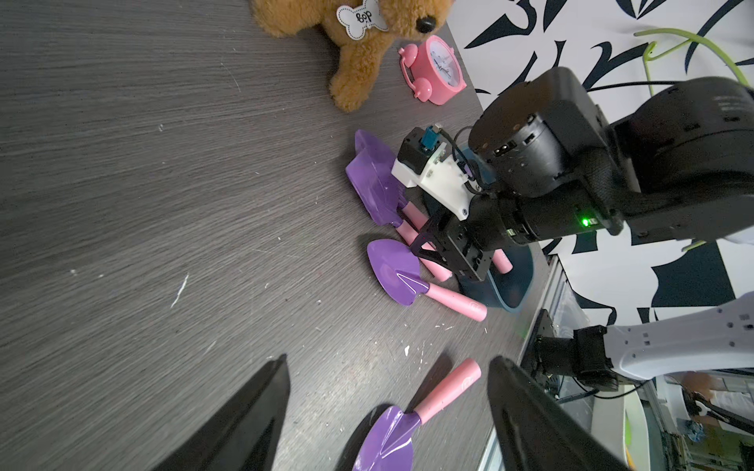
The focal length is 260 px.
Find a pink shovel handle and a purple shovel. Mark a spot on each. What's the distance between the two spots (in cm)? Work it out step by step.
Pink shovel handle: pixel (467, 373), depth ≈ 33.3 cm
Purple shovel: pixel (386, 453), depth ≈ 26.9 cm
Difference in the image plane ≈ 11.2 cm
Depth difference = 33.3 - 26.9 = 6.4 cm
Distance = √(difference in the image plane² + depth difference²) = √(11.2² + 6.4²) = 12.9 cm
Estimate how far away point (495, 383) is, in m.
0.085
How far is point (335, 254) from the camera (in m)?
0.291
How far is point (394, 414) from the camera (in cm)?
28.7
